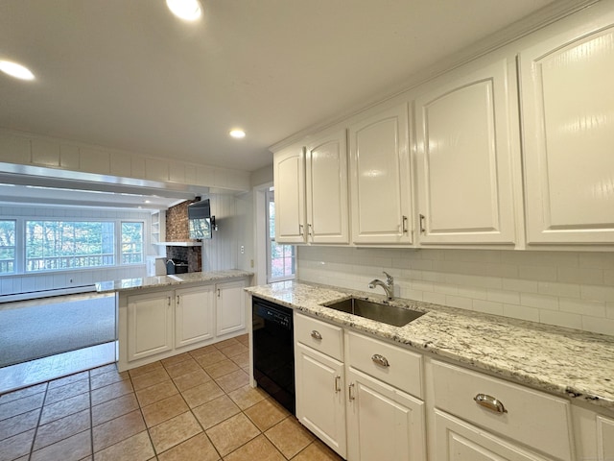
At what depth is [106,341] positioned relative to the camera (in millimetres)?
3551

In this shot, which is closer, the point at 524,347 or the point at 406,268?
the point at 524,347

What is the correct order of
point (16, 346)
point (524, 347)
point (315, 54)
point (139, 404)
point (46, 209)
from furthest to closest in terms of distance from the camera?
point (46, 209) → point (16, 346) → point (139, 404) → point (315, 54) → point (524, 347)

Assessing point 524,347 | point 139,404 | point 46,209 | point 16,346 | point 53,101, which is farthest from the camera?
point 46,209

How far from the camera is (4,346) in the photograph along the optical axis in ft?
11.1

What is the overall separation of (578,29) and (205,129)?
7.51ft

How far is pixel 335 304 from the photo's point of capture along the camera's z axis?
1.94 metres

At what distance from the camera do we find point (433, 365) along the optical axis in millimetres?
1120

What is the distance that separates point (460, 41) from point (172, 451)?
2932 millimetres

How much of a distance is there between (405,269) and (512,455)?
3.71 ft

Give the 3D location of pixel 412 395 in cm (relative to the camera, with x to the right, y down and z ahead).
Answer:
(50, 78, 119)

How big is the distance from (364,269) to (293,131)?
1.38 meters

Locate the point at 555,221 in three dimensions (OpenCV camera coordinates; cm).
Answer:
(105, -4, 106)

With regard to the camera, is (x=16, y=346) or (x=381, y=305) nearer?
(x=381, y=305)

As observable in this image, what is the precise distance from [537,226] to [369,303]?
45.4 inches

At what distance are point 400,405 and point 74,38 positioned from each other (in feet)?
7.65

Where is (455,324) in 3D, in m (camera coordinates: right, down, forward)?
(0.80, 0.51, 1.36)

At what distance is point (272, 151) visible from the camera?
8.66ft

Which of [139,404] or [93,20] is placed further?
[139,404]

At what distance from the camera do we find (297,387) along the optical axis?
182 centimetres

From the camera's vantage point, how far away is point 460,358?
1.01 m

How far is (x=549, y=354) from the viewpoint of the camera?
3.26 ft

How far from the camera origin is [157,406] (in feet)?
6.89
